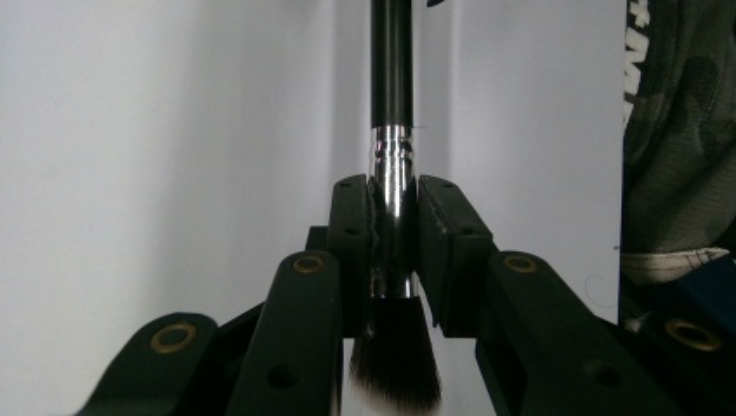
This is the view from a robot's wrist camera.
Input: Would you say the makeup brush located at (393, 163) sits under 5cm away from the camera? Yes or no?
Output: No.
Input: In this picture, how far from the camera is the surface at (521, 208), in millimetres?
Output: Roughly 145mm.
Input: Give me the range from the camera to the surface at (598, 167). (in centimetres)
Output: Roughly 14.7cm.
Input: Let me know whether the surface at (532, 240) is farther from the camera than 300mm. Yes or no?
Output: No.
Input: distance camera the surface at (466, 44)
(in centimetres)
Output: Roughly 15.0cm.
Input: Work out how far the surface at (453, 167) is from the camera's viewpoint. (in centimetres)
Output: Roughly 14.6cm.
